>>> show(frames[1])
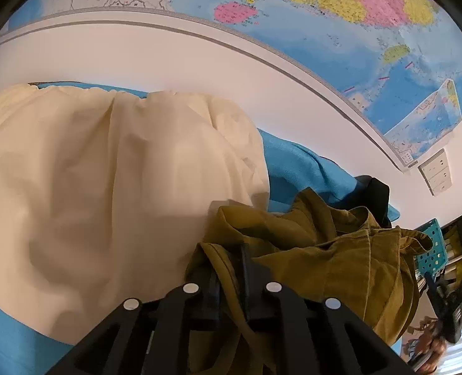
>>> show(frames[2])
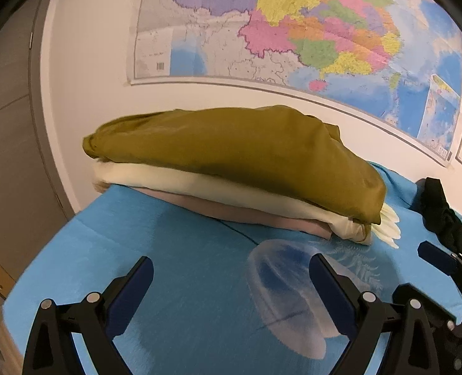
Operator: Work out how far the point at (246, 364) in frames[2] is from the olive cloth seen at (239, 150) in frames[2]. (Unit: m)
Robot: 0.21 meters.
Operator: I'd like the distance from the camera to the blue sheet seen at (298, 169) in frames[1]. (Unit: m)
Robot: 0.30 meters.
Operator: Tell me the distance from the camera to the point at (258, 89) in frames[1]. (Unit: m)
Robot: 0.21 meters.
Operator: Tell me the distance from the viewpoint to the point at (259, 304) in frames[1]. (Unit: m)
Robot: 0.06 meters.
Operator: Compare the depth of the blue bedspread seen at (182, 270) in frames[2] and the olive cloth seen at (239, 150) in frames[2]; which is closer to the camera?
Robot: The blue bedspread.
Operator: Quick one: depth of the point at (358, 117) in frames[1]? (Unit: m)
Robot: 0.22 meters.
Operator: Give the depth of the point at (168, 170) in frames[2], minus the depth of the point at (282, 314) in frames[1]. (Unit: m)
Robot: 0.18 meters.
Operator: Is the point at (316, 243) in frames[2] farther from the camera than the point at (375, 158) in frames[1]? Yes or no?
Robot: No.
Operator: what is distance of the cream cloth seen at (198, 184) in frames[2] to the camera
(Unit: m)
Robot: 0.23 meters.
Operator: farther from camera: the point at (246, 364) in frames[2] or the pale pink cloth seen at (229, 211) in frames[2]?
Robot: The pale pink cloth seen at (229, 211) in frames[2].
